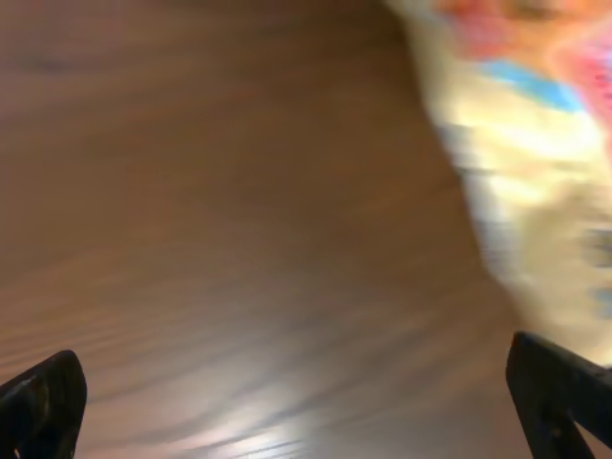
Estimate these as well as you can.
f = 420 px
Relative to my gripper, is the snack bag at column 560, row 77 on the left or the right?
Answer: Right!
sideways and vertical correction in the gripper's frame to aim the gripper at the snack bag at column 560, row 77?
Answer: Shift 14.0 cm right and 5.4 cm up.
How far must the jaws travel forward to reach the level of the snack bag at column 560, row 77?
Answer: Around 15.3 cm to go.
